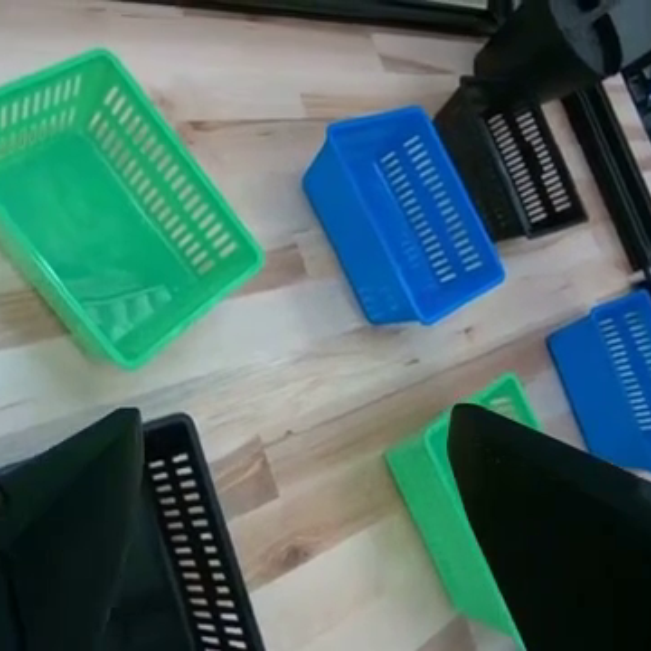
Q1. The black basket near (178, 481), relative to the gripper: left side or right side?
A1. left

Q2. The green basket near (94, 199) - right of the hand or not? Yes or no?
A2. no

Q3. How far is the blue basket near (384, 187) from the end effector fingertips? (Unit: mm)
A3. approx. 426 mm

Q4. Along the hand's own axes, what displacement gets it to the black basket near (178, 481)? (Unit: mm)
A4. 44 mm to the left / 122 mm down / 163 mm forward

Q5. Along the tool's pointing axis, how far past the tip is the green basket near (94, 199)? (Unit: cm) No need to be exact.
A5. approx. 27 cm

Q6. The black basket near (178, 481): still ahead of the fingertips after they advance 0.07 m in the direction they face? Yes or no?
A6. yes

